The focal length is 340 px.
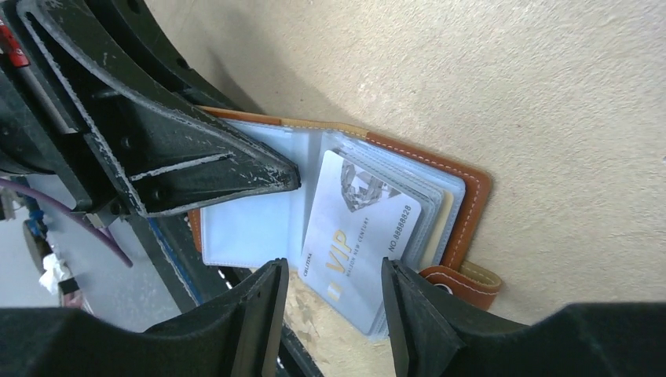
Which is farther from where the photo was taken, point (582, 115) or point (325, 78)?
point (325, 78)

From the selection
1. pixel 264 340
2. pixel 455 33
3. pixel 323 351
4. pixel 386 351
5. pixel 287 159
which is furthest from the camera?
pixel 323 351

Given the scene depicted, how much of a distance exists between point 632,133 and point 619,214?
2.6 cm

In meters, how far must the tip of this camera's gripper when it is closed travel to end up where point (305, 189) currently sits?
0.045

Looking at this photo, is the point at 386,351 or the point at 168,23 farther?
the point at 168,23

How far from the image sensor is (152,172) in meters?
0.162

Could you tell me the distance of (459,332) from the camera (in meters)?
0.061

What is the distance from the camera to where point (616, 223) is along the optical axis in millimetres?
111

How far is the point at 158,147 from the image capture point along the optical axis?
0.164 meters

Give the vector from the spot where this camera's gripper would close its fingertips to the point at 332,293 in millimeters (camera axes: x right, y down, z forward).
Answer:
(-2, 29, 40)

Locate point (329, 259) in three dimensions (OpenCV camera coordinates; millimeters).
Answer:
(-5, 35, 182)

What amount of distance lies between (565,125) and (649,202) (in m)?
0.034

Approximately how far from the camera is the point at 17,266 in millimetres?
2187

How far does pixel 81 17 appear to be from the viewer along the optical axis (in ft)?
0.440

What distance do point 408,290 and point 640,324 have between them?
69mm

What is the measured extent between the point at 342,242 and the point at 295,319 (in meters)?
0.102

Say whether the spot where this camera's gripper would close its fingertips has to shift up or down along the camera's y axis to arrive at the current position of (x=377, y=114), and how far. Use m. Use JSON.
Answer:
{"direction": "up", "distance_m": 0.062}

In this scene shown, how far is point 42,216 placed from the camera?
697 mm

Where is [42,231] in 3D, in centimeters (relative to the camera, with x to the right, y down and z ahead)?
(-61.2, 7.8, 69.3)

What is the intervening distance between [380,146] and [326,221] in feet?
0.158

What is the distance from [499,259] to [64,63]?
0.192 meters

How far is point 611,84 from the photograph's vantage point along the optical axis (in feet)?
0.337

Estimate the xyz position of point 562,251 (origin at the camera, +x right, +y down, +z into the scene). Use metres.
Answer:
(0.081, 0.021, 0.123)

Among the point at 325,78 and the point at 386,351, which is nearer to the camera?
the point at 325,78

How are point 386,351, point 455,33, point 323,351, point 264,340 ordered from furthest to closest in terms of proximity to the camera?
point 323,351 > point 386,351 > point 455,33 > point 264,340

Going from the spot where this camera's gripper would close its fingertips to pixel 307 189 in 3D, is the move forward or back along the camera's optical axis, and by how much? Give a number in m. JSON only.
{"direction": "forward", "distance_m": 0.031}

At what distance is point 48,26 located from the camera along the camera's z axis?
0.408 feet
